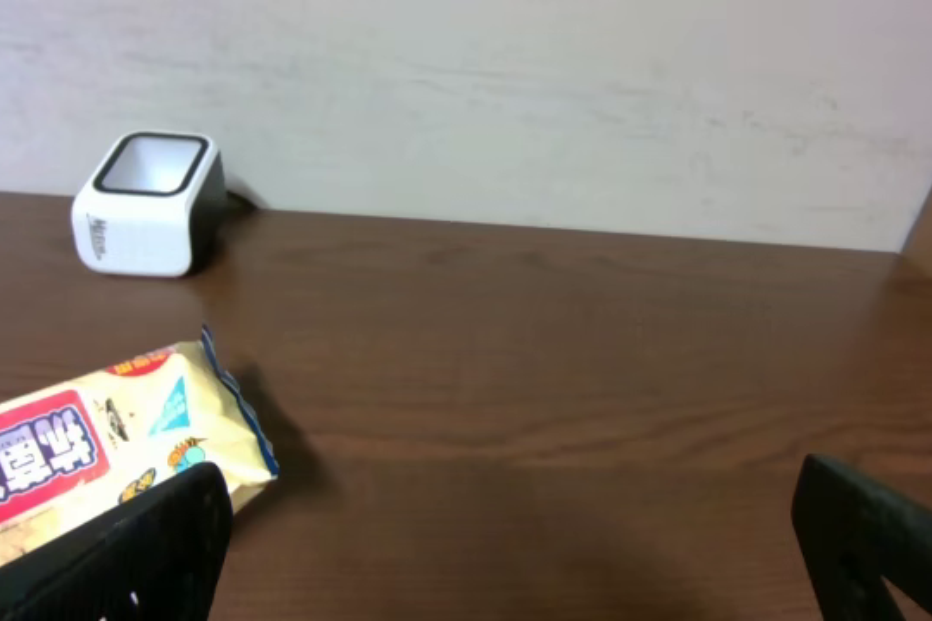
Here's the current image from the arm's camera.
How far would my fingertips travel in a straight line to get to the yellow snack bag seen at (62, 451)?
Options: 48.9 cm | 33.2 cm | 22.5 cm | 72.1 cm
22.5 cm

